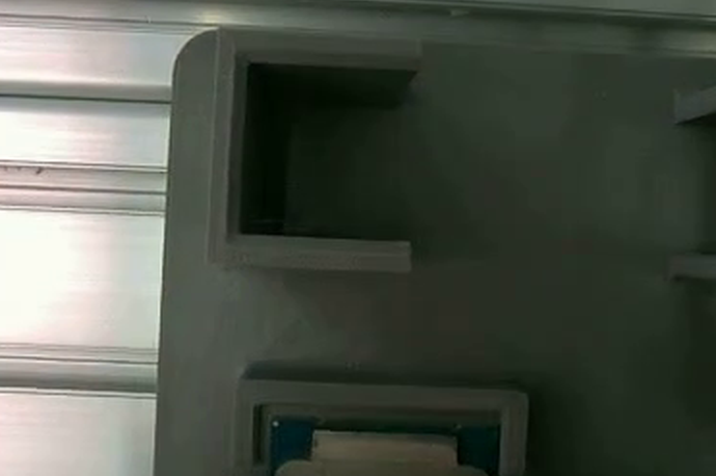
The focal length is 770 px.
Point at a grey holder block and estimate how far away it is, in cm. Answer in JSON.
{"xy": [282, 81], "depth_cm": 13.9}
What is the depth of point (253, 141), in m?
0.133
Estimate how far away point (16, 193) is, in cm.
16.7
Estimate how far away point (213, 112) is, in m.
0.159
